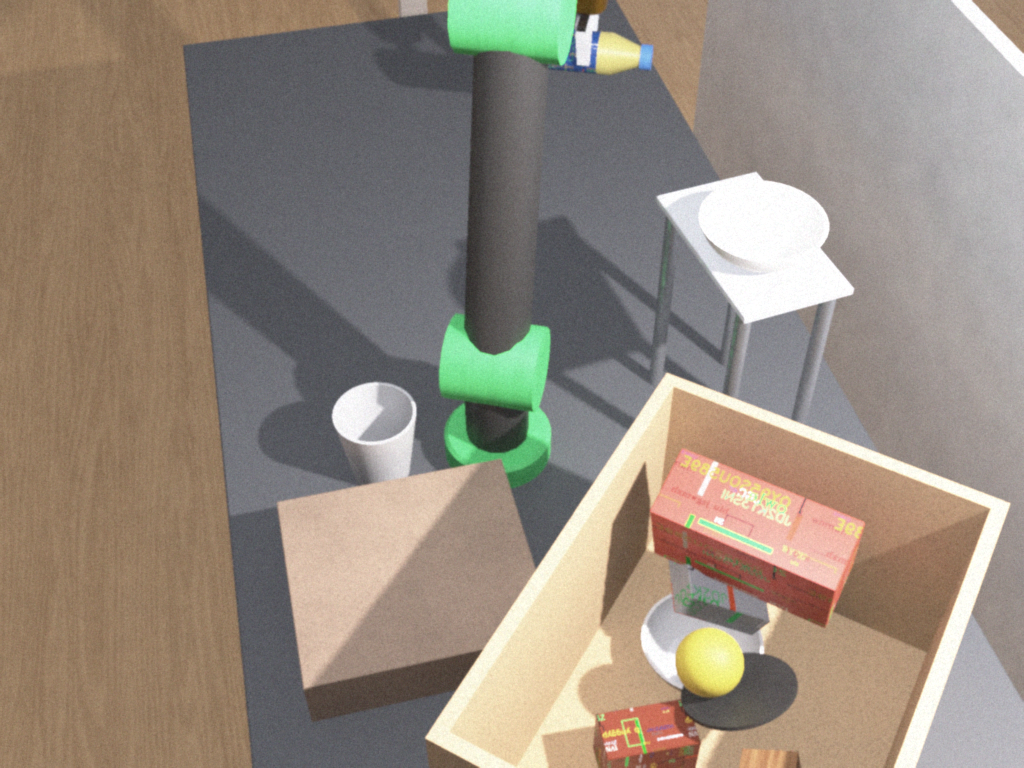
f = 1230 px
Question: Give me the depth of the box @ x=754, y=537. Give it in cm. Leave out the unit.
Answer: 100

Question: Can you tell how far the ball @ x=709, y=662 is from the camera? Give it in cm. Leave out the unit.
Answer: 100

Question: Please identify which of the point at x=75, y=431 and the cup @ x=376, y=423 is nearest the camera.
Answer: cup @ x=376, y=423

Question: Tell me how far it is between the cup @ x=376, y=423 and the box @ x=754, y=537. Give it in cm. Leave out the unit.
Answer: 46

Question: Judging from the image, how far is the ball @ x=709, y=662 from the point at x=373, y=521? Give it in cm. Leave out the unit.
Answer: 36

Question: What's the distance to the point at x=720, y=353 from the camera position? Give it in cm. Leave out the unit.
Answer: 139

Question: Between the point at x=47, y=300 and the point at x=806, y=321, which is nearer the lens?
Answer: point at x=806, y=321

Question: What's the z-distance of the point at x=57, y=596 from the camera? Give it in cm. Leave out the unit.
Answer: 210

